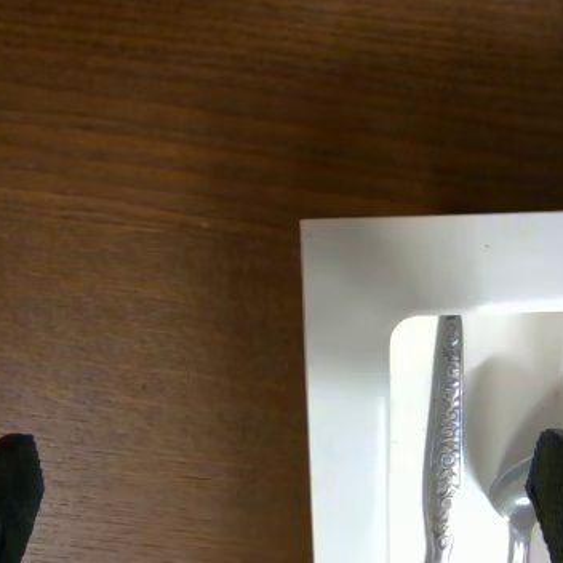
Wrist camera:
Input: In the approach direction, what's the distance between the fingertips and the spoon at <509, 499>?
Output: It's 4.9 cm.
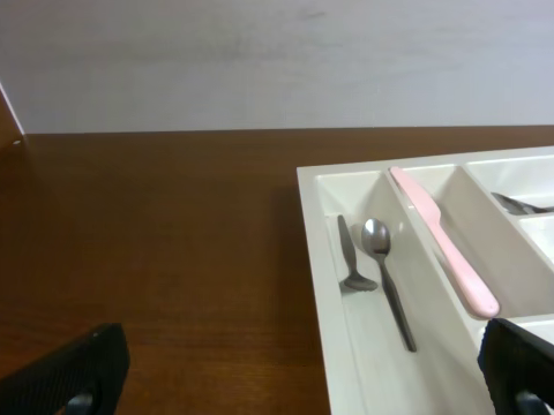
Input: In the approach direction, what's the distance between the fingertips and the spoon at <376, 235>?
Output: It's 25.1 cm.
